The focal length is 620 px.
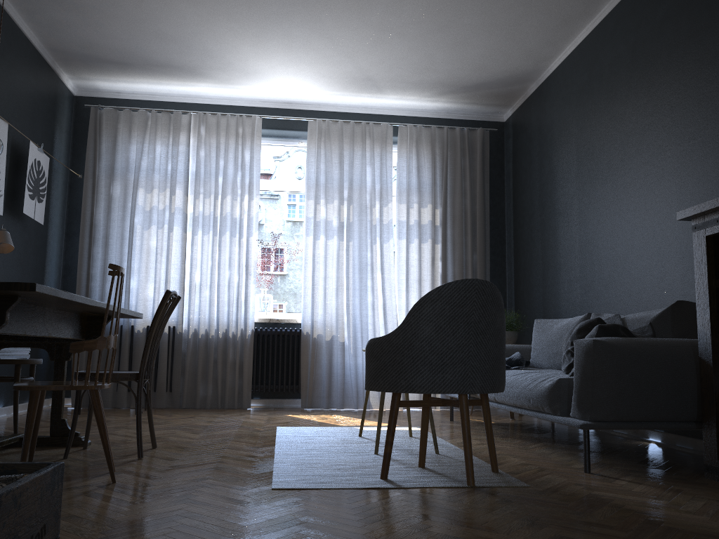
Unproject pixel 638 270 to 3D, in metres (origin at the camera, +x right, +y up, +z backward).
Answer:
(1.78, 0.06, -3.97)

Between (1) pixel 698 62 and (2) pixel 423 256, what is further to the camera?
(2) pixel 423 256

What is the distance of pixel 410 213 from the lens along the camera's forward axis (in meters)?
6.04

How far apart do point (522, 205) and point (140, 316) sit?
380cm

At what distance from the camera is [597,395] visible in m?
2.74

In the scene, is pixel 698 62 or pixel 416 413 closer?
pixel 698 62

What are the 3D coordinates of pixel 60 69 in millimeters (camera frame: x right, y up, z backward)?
(-2662, 1864, -5534)

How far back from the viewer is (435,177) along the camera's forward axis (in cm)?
612

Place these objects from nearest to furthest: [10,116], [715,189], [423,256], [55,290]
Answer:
[55,290], [715,189], [10,116], [423,256]

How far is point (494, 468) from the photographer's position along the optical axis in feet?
8.90

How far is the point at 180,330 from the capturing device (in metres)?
5.67

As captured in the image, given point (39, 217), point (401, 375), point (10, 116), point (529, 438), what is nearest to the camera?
point (401, 375)

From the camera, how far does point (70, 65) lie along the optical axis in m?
5.48

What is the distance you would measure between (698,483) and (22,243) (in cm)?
482

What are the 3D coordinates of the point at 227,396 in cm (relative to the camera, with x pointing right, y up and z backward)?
(-120, -106, -563)

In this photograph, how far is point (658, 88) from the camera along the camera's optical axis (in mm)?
3804

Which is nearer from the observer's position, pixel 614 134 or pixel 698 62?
pixel 698 62

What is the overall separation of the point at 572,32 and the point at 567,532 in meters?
4.13

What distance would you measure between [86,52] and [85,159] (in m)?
1.09

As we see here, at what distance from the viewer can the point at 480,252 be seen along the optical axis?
20.0ft

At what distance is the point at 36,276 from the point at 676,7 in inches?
200

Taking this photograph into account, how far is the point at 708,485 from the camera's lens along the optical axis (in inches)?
98.8

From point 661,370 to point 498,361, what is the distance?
776 mm
